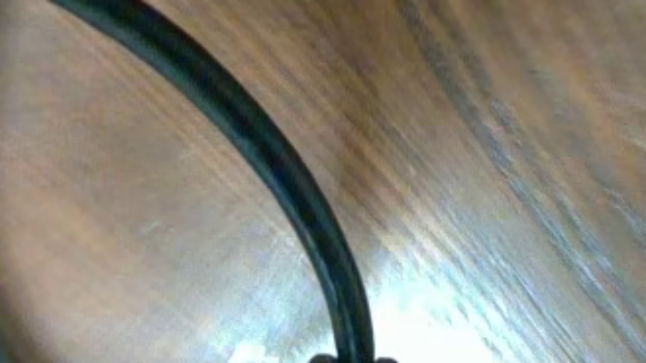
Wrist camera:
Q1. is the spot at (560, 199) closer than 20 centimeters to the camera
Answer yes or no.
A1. yes

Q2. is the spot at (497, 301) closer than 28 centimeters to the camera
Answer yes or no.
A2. yes

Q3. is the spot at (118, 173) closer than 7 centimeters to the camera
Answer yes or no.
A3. no

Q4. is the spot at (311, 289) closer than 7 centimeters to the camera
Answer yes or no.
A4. no

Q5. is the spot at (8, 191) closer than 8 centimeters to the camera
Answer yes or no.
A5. no

